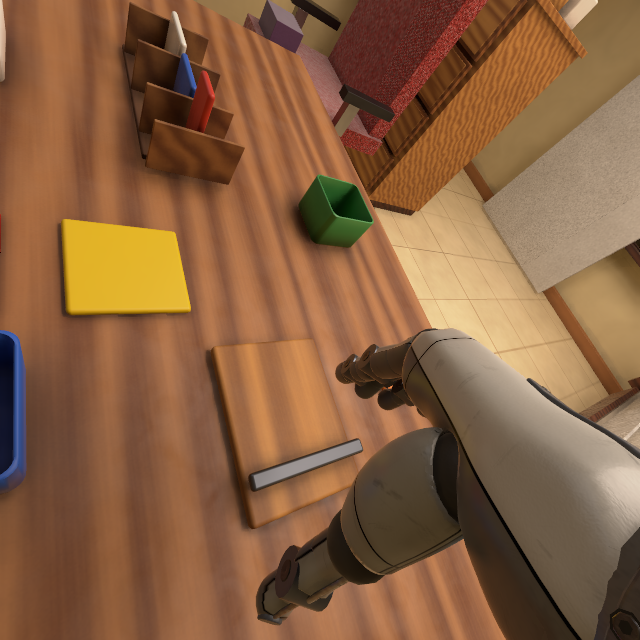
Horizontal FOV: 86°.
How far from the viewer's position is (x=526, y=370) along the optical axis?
2.435m

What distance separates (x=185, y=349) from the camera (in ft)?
1.059

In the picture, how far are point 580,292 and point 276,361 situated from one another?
12.598ft

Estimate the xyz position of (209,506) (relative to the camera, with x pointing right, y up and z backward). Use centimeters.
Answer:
(-8.7, -14.7, -27.1)

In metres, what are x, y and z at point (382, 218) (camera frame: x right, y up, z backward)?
(0.434, 0.704, -2.391)

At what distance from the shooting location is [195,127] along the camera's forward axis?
0.390 m

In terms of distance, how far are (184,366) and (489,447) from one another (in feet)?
0.942

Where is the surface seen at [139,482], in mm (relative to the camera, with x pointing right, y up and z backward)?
(-133, -120, -255)

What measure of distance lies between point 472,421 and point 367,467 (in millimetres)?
35

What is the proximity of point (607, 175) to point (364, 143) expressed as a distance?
246.1 cm

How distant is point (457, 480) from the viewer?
3.23 inches

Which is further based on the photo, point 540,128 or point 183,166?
point 540,128

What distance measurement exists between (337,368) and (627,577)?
0.561ft

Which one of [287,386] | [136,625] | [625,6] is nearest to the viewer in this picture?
[136,625]

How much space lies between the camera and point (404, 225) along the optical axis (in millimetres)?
2518

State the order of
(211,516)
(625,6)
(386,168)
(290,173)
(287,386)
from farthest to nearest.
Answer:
(625,6)
(386,168)
(290,173)
(287,386)
(211,516)

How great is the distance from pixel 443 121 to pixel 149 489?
2.195 m

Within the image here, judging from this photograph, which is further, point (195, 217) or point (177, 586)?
point (195, 217)

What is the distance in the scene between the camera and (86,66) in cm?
43.2

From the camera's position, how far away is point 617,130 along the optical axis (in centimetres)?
277.3

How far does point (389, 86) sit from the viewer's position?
1550 mm

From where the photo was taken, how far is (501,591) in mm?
65
